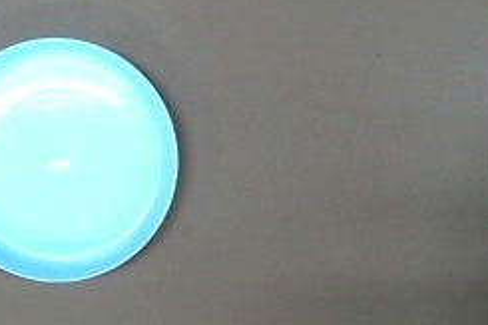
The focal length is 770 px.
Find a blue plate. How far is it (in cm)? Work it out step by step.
Location: (56, 158)
Edge pixels: (57, 38), (57, 282)
Apparent size = 282 - 38 = 244 px
True size: about 18.6 cm
Depth = focal length * true size / apparent size = 770 * 18.6 / 244 = 58.7 cm
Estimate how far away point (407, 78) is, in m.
0.597
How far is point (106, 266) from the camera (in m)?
0.592
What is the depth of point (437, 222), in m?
0.603
